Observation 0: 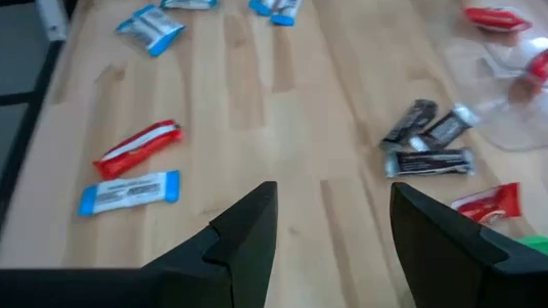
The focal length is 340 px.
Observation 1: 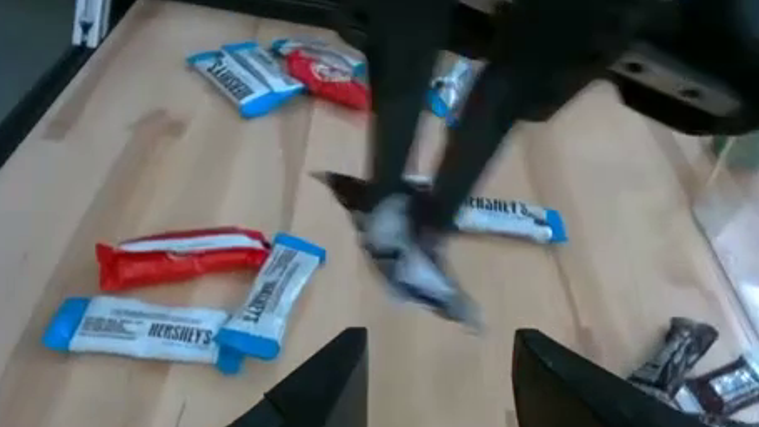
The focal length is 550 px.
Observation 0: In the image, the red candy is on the left.
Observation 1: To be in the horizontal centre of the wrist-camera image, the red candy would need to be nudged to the right.
